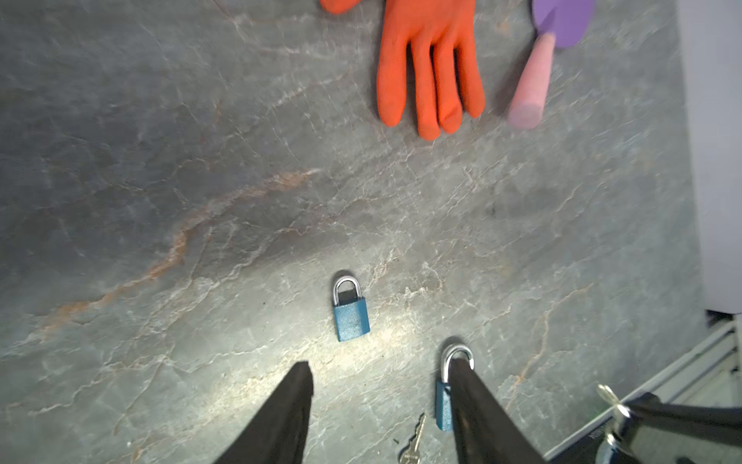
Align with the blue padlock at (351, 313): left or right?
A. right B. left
B
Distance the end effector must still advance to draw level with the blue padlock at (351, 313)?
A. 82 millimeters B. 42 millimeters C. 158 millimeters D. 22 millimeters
A
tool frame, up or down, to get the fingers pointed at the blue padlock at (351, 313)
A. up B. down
B
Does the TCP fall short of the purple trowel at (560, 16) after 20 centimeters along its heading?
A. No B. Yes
B
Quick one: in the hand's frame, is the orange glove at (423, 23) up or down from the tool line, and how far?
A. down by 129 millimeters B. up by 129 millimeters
B
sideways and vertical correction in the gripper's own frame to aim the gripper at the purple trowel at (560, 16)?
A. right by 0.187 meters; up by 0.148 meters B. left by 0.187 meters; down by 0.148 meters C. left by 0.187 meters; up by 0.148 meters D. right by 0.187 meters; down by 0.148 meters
A
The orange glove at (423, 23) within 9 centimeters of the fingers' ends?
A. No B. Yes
A
